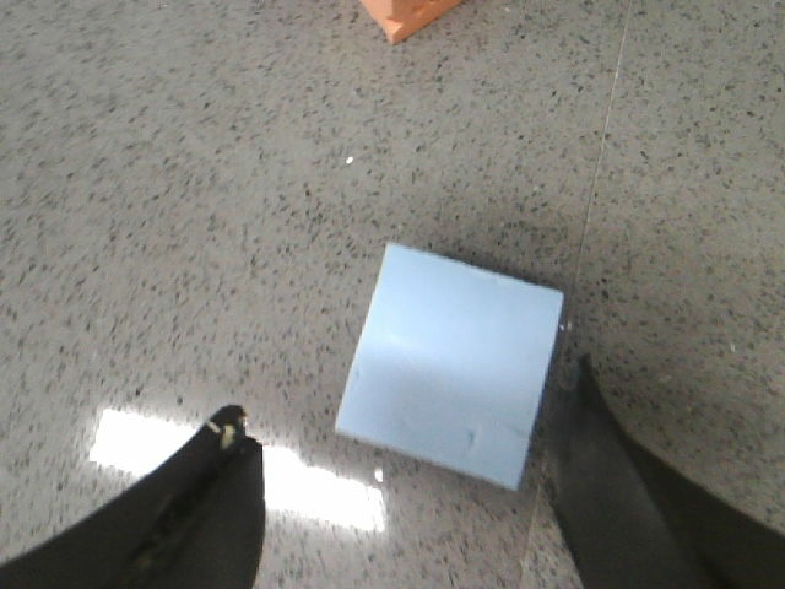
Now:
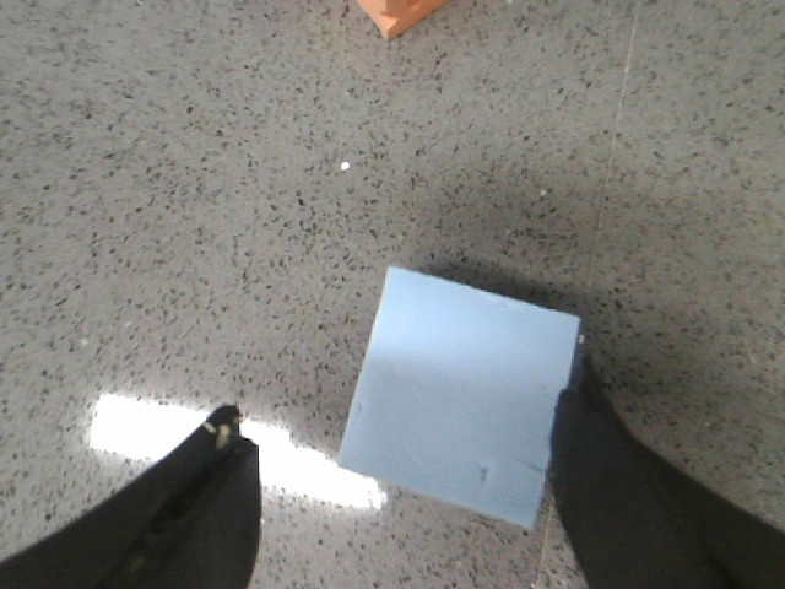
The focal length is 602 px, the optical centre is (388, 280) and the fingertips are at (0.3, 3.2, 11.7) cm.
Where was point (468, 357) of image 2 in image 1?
[460, 328]
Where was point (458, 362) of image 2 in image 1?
[450, 333]
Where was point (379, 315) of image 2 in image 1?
[378, 289]
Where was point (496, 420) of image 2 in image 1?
[484, 387]
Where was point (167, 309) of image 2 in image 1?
[179, 291]
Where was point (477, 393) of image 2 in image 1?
[467, 362]
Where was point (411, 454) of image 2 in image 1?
[404, 418]
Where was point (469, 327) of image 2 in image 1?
[461, 300]
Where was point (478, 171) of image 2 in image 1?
[475, 166]
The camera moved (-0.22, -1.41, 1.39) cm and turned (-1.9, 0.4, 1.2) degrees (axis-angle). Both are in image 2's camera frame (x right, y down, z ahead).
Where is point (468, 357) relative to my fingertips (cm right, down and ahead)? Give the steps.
Same point in image 1: (460, 328)
Lens distortion: small
Without the rotation = (460, 328) rotated by (1.9, -0.4, -1.2) degrees = (456, 306)
Parallax in y = 306 - 357 = -51 px
Pixels from centre = 306 - 280 = 26 px
Depth = (focal length * move down - pixels from centre * move ahead) / parallax = (602 * (-1.41) - 26 * 1.39) / (-51) = (-848.82 - 36.14) / (-51) = -884.96 / (-51) = 17.4 cm
Right of the camera = (x - centre x) * depth / focal length = (468 - 388) * 17.4 / 602 = 2.3 cm
Down from the camera = (y - centre y) * depth / focal length = (357 - 280) * 17.4 / 602 = 2.2 cm
From the fingertips = (right, down, depth) - fingertips = (2.3, 2.2, 17.4) - (0.3, 3.2, 11.7) = (2.0, -1.0, 5.7) cm
Between the fingers? no
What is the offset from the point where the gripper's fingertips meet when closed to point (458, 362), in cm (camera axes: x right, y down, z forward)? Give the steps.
Same point in image 1: (450, 333)
Lens distortion: small
Without the rotation = (450, 333) rotated by (1.9, -0.4, -1.2) degrees = (447, 312)
Parallax in y = 312 - 362 = -50 px
Pixels from centre = 312 - 280 = 32 px
Depth = (focal length * move down - pixels from centre * move ahead) / parallax = (602 * (-1.41) - 32 * 1.39) / (-50) = (-848.82 - 44.48) / (-50) = -893.3 / (-50) = 17.9 cm
Right of the camera = (x - centre x) * depth / focal length = (458 - 388) * 17.9 / 602 = 2.1 cm
Down from the camera = (y - centre y) * depth / focal length = (362 - 280) * 17.9 / 602 = 2.4 cm
From the fingertips = (right, down, depth) - fingertips = (2.1, 2.4, 17.9) - (0.3, 3.2, 11.7) = (1.8, -0.8, 6.2) cm
Between the fingers? no
